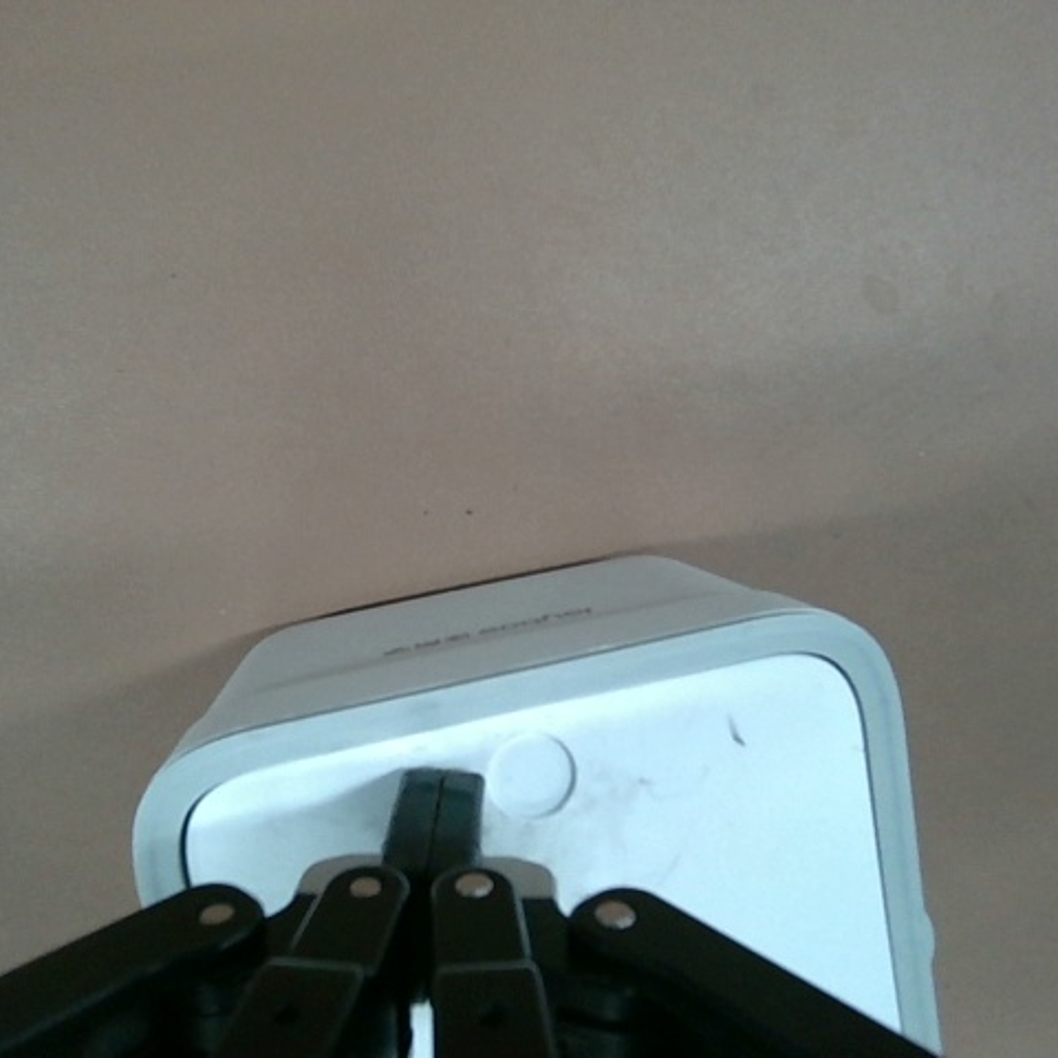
**If the round button at (536, 772) tows the lid behind it, which way is the pair heading in the image, right or left?**
left

**Someone faces the lens and wants the round button at (536, 772). Starting from the lid, which way should they reach, their right or left?**
right

